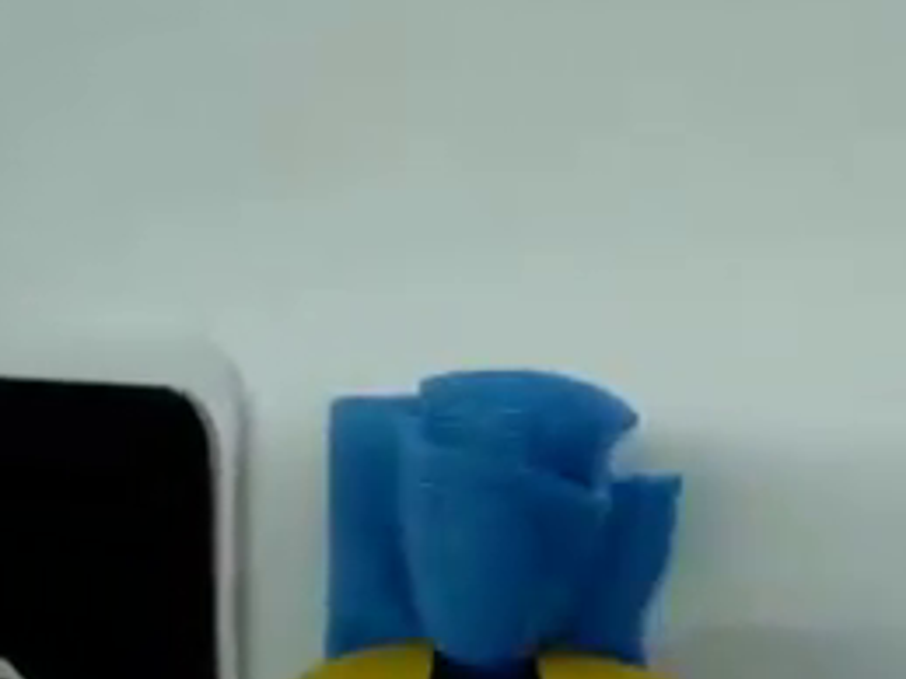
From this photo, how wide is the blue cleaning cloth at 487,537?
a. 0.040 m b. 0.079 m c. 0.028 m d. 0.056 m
d.
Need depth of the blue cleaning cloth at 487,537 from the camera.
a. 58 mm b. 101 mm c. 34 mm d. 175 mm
b.
